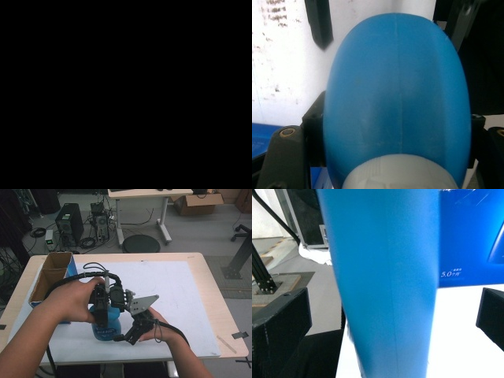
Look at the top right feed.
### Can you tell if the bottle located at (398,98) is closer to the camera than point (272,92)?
yes

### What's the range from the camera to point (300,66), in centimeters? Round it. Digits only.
29

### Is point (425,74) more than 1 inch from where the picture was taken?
yes

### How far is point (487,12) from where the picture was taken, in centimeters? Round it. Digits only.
34

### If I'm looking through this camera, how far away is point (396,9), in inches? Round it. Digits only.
10

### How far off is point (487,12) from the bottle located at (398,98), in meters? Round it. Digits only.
0.38

